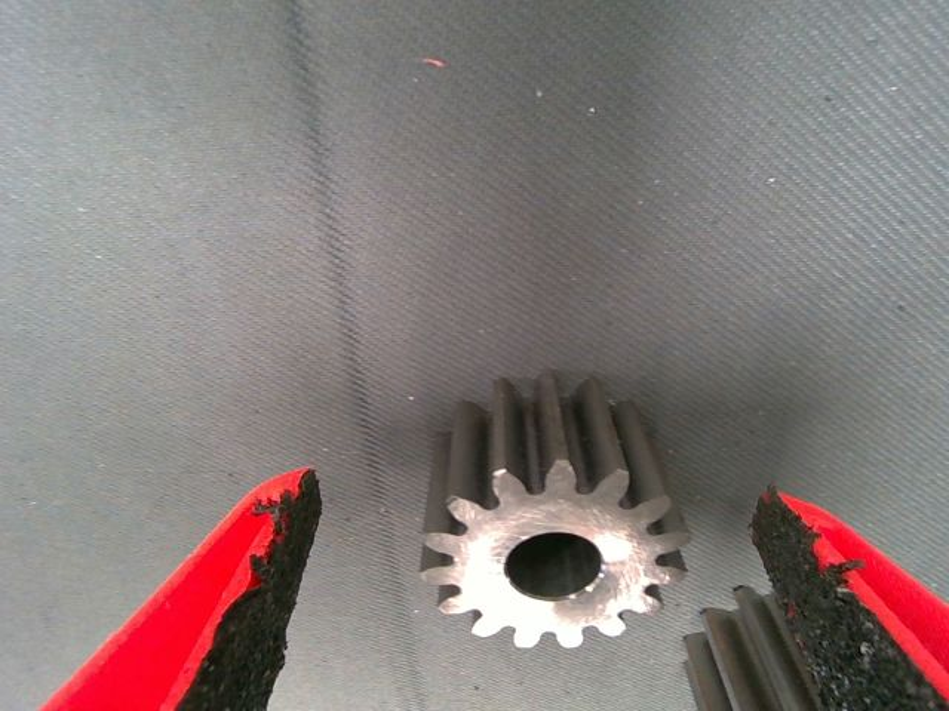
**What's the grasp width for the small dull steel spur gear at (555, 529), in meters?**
0.04 m.

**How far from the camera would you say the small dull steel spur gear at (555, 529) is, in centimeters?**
8 cm.

